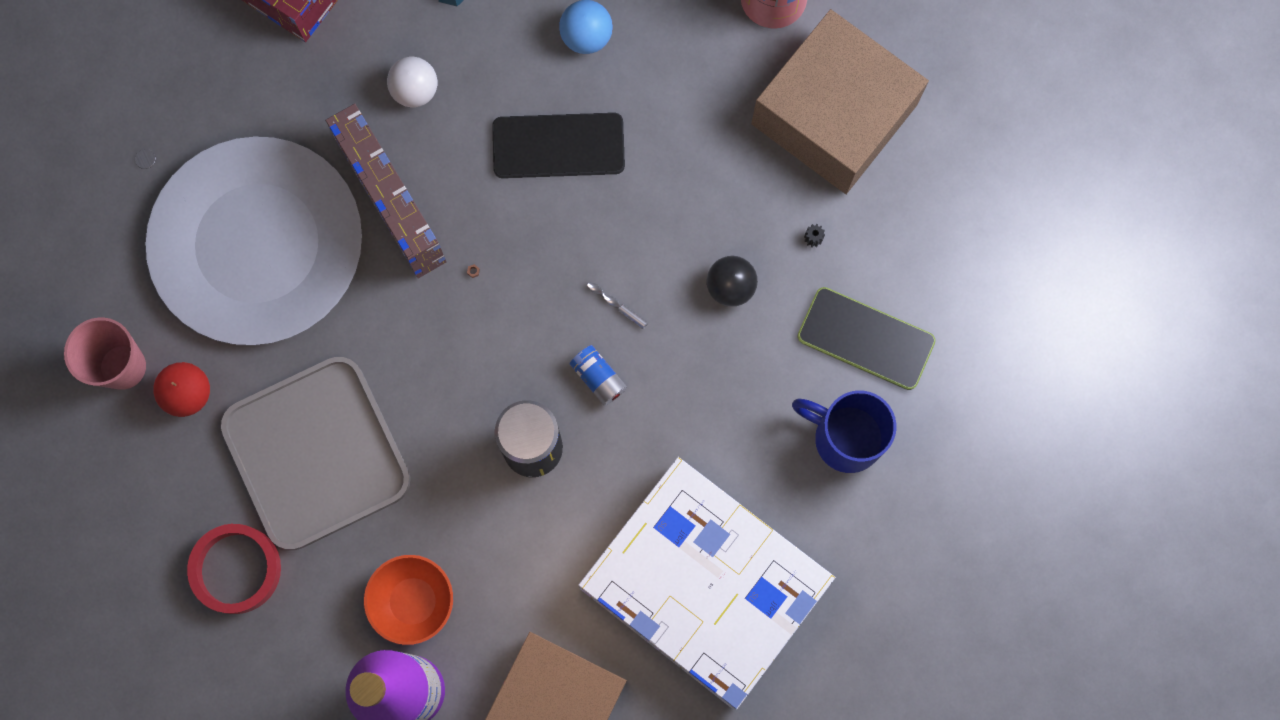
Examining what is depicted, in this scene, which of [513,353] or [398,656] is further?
[513,353]

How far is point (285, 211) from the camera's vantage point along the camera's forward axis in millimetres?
1914

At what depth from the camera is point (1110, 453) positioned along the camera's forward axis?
6.129ft

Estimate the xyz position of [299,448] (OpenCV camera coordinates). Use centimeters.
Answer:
(-37.5, 9.7, 186.2)

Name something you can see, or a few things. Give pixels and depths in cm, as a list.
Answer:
- box [706, 583]: 177.4 cm
- can [529, 438]: 174.5 cm

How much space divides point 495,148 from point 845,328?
1.462ft

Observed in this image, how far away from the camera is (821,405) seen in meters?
1.798

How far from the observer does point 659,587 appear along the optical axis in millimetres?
1773

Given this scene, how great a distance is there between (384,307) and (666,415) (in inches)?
13.34

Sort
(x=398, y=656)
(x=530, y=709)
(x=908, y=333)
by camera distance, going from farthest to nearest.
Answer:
(x=908, y=333) → (x=530, y=709) → (x=398, y=656)

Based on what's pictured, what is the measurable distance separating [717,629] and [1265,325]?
71.1 centimetres

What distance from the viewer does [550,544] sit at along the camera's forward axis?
6.056ft

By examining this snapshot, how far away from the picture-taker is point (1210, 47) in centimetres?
196.2

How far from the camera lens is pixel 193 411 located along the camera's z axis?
1.840 m

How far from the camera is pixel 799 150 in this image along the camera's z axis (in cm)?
190.5

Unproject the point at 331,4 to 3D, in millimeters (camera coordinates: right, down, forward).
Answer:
(-357, -411, 1958)

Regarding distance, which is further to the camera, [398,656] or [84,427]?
[84,427]

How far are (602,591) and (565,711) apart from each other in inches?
5.10
